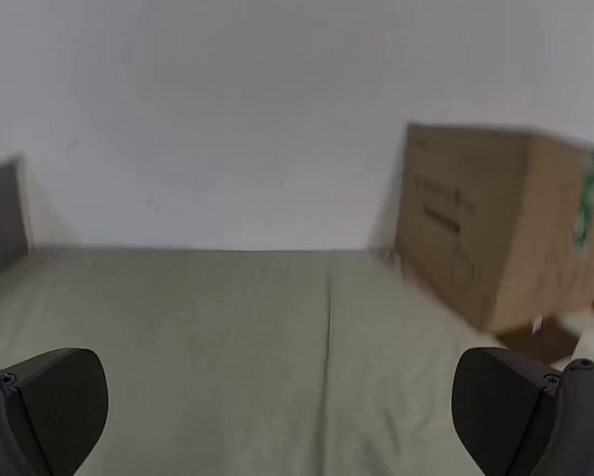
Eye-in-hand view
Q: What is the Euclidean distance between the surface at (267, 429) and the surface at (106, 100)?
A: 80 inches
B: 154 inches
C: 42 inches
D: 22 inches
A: C: 42 inches
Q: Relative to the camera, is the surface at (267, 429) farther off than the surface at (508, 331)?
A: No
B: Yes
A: A: No
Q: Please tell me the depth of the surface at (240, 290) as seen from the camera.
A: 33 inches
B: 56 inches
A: A: 33 inches
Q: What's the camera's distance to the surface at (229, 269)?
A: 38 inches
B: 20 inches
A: A: 38 inches
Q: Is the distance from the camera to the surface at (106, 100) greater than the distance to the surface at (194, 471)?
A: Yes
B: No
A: A: Yes
